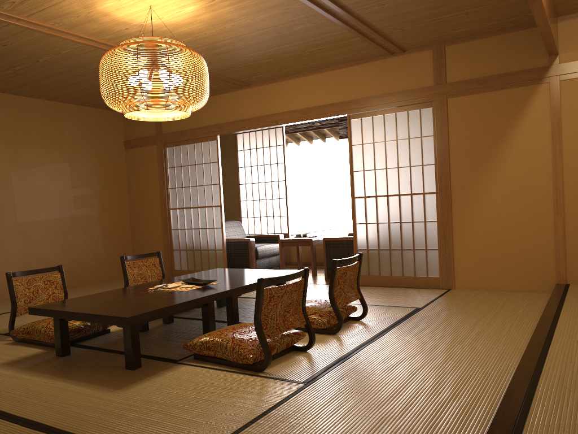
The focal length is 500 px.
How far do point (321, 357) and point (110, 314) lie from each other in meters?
1.30

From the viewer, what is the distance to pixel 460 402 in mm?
2299

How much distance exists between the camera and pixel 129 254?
7620mm

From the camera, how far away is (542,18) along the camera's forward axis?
3.55 m

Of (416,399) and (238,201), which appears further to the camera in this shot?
(238,201)

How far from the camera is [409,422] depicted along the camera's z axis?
2.13 m

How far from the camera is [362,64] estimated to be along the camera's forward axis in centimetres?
550

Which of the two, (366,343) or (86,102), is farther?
(86,102)

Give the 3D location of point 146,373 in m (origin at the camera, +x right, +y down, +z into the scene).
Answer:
(-0.85, 0.87, 2.98)

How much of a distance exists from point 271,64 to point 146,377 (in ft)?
12.3

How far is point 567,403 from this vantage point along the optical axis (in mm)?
2010

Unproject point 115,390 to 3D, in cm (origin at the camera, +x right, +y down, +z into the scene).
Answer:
(-94, 88, 270)

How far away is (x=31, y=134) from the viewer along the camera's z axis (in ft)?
20.8

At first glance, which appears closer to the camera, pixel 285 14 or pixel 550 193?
pixel 285 14

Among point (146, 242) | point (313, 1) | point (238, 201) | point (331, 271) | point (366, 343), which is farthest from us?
point (238, 201)

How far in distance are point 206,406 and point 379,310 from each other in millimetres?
2244

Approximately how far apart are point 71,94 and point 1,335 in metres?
3.37

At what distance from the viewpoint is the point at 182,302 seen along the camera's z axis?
3279mm

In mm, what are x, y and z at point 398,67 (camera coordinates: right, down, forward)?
(1155, -1684, 5292)

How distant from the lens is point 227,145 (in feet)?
28.5

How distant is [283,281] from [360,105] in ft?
10.4

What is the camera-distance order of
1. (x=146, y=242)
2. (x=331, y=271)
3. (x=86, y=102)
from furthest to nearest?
(x=146, y=242) > (x=86, y=102) > (x=331, y=271)

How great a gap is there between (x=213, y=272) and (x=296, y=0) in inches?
97.9
